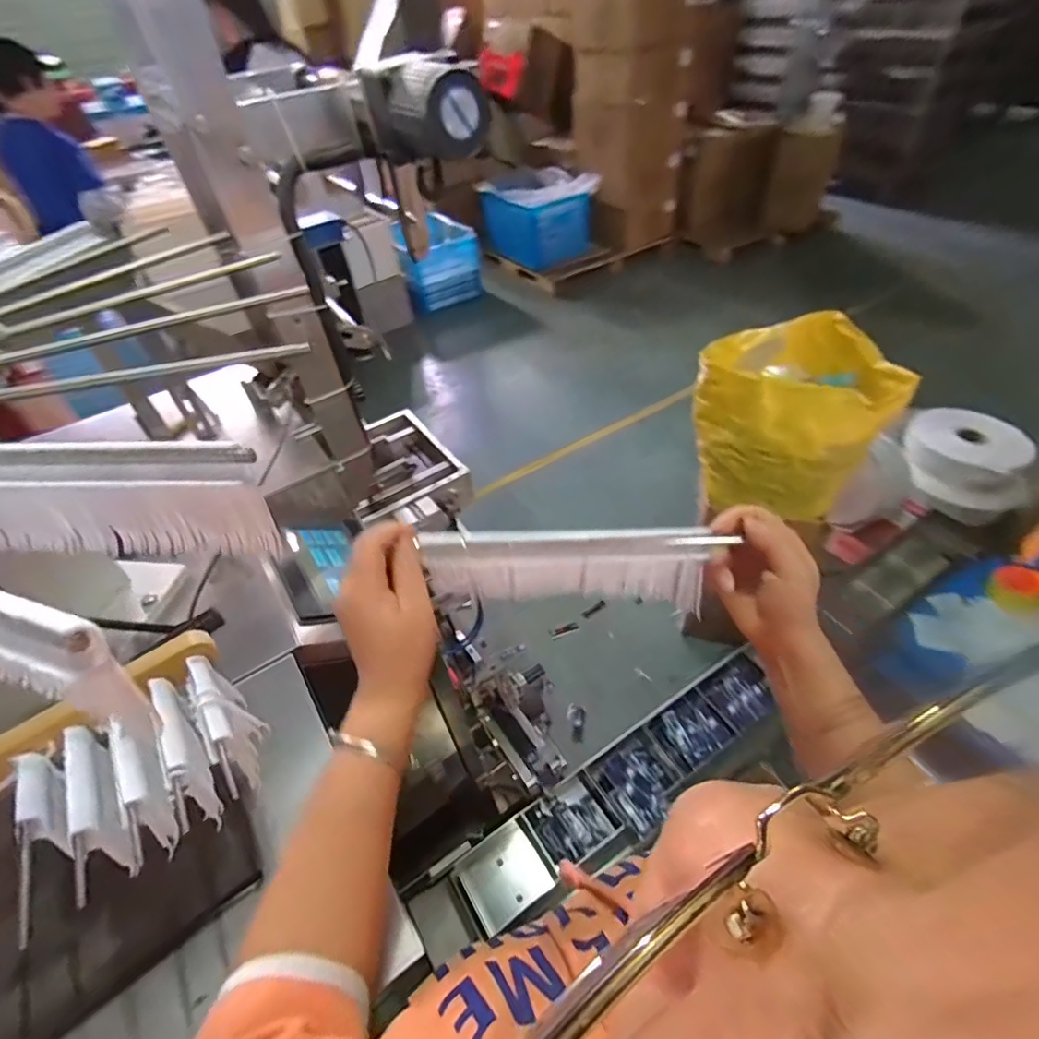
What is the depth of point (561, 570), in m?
0.399
